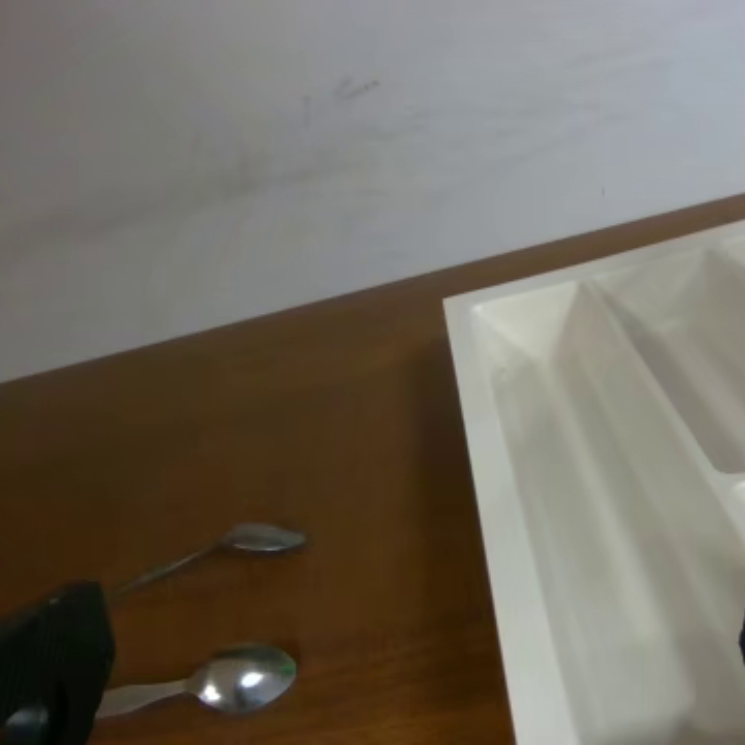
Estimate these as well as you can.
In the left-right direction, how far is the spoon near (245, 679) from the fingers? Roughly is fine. Looks like 8 cm to the left.
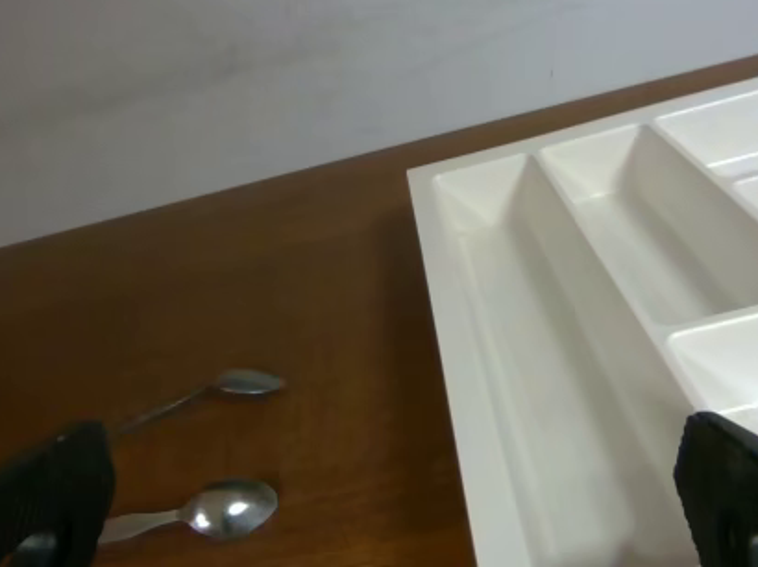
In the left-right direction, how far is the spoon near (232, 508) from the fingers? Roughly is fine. Looks like 8 cm to the left.
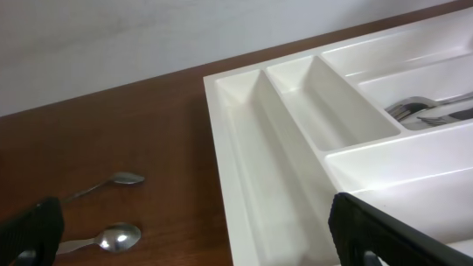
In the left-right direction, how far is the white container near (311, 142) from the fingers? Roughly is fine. Looks like 11 cm to the right.
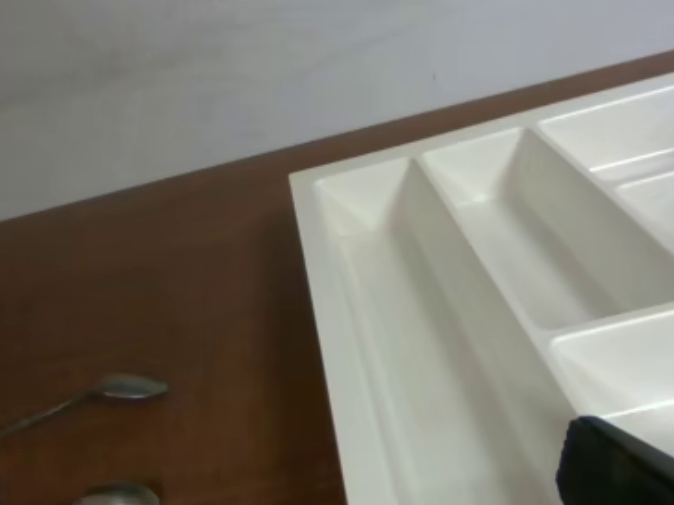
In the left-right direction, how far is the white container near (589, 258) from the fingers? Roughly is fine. Looks like 18 cm to the right.
